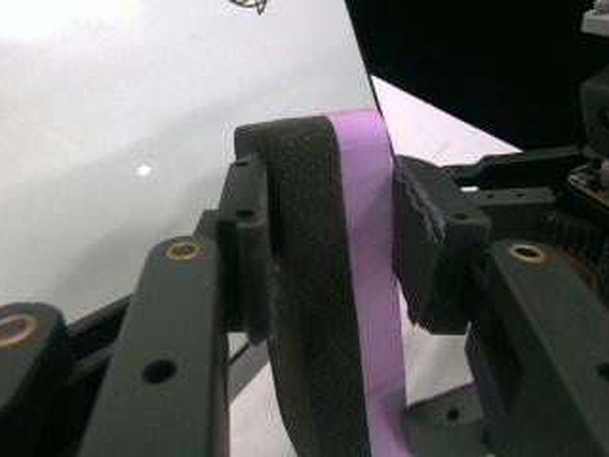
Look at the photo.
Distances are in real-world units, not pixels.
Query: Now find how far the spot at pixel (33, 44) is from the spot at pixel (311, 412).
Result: 14.9 cm
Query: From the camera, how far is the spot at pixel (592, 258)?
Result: 14.3 cm
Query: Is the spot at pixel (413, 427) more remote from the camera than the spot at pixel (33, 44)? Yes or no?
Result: no
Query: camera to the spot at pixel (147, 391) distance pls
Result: 5.0 cm
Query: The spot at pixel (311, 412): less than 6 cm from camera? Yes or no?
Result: no
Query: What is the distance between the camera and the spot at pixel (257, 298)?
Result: 8.4 cm
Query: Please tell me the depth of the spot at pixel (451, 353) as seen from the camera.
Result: 25.3 cm
